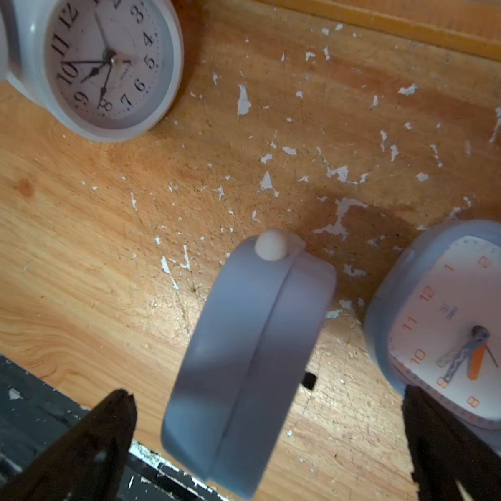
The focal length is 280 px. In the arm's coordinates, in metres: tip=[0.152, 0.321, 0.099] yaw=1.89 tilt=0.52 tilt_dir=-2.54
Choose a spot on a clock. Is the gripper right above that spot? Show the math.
Clock: pixel (92, 56)
Spot straight below the gripper: (268, 404)
Offset right in the picture ≈ -0.094 m
Offset up in the picture ≈ 0.139 m
Picture right, in the arm's axes = (cos(yaw), sin(yaw)) = (cos(1.89), sin(1.89)) = (-0.314, 0.949)
Picture up, in the arm's axes = (-sin(yaw), cos(yaw)) = (-0.949, -0.314)
Move = offset right × picture right + offset up × picture up = -0.094 × (-0.314, 0.949) + 0.139 × (-0.949, -0.314) = (-0.102, -0.133) m
Target = tip + move = (0.152, 0.321) + (-0.102, -0.133) = (0.050, 0.188) m
Length of the move = √((-0.102)² + (-0.133)²) = 0.168 m
Lined up (within 0.02 m)? 0.168 ≥ 0.02, so no
